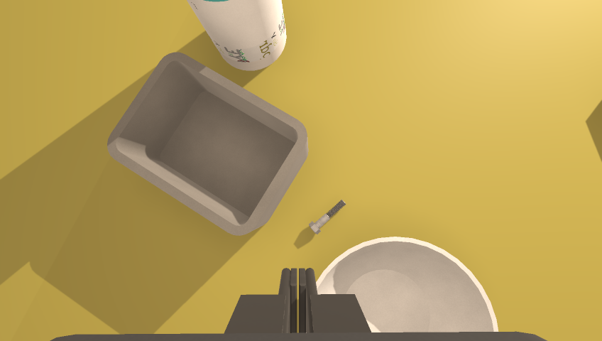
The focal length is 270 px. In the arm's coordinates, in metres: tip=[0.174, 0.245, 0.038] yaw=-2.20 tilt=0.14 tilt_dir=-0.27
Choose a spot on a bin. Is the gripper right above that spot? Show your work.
Bin: at (210, 144)
Going straight down, the gripper lands at: (305, 243)
Gap right in the picture: about -0.081 m
Gap up in the picture: about 0.084 m
Picture right, in the arm's axes = (cos(yaw), sin(yaw)) = (cos(-2.20), sin(-2.20)) = (-0.589, -0.808)
Picture up, in the arm's axes = (-sin(yaw), cos(yaw)) = (0.808, -0.589)
Move = gap right * picture right + gap up * picture up = -0.081 * (-0.589, -0.808) + 0.084 * (0.808, -0.589) = (0.116, 0.016) m
Target = tip + move = (0.174, 0.245) + (0.116, 0.016) = (0.290, 0.261) m
Length of the move = sqrt(0.116^2 + 0.016^2) = 0.117 m
Lined up (within 0.02 m)? 0.117 >= 0.02, so no
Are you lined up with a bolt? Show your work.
Bolt: at (326, 217)
Going straight down, the gripper lands at: (305, 243)
Gap right in the picture: about 0.018 m
Gap up in the picture: about 0.022 m
Picture right, in the arm's axes = (cos(yaw), sin(yaw)) = (cos(-2.20), sin(-2.20)) = (-0.589, -0.808)
Picture up, in the arm's axes = (-sin(yaw), cos(yaw)) = (0.808, -0.589)
Move = gap right * picture right + gap up * picture up = 0.018 * (-0.589, -0.808) + 0.022 * (0.808, -0.589) = (0.007, -0.028) m
Target = tip + move = (0.174, 0.245) + (0.007, -0.028) = (0.181, 0.217) m
Length of the move = sqrt(0.007^2 + (-0.028)^2) = 0.029 m
Lined up (within 0.02 m)? 0.029 >= 0.02, so no
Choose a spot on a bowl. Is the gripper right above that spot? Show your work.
Bowl: at (409, 288)
Going straight down, the gripper lands at: (305, 243)
Gap right in the picture: about 0.083 m
Gap up in the picture: about -0.034 m
Picture right, in the arm's axes = (cos(yaw), sin(yaw)) = (cos(-2.20), sin(-2.20)) = (-0.589, -0.808)
Picture up, in the arm's axes = (-sin(yaw), cos(yaw)) = (0.808, -0.589)
Move = gap right * picture right + gap up * picture up = 0.083 * (-0.589, -0.808) + (-0.034) * (0.808, -0.589) = (-0.076, -0.047) m
Target = tip + move = (0.174, 0.245) + (-0.076, -0.047) = (0.098, 0.198) m
Length of the move = sqrt((-0.076)^2 + (-0.047)^2) = 0.089 m
Lined up (within 0.02 m)? 0.089 >= 0.02, so no
